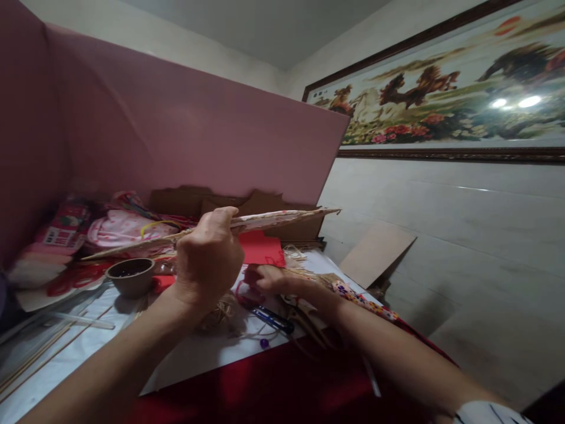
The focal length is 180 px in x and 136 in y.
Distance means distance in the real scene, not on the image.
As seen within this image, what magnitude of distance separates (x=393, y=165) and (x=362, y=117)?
61.2 centimetres

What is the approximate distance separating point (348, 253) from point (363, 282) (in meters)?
0.314

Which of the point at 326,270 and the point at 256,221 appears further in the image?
the point at 326,270

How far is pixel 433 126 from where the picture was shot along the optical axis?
124.6cm

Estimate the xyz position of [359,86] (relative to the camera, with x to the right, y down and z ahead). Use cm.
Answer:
(59.9, -132.1, 156.5)

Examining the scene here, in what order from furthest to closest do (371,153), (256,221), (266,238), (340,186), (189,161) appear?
(340,186), (371,153), (266,238), (189,161), (256,221)

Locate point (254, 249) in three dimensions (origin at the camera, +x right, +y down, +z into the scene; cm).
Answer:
(-8.9, 15.3, 56.2)

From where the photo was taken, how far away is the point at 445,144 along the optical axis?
1212mm

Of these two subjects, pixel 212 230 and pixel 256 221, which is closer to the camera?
pixel 212 230

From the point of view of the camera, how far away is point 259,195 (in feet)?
2.101

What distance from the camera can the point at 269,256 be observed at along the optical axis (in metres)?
0.538

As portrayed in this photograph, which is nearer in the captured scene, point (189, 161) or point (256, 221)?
point (256, 221)

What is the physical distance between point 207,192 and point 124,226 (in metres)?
0.255

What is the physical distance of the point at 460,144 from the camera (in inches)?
45.37

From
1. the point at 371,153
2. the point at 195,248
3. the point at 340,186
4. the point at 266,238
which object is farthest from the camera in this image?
the point at 340,186

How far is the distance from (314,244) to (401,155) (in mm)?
1145

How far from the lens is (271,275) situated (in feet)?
1.101

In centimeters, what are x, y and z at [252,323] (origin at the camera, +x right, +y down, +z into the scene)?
(-5.4, 26.7, 32.5)

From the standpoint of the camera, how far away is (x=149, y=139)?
455 millimetres

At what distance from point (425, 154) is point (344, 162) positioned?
23.10 inches

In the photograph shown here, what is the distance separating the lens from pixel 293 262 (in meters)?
0.562

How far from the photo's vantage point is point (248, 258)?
51.1 centimetres

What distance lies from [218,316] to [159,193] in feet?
1.542
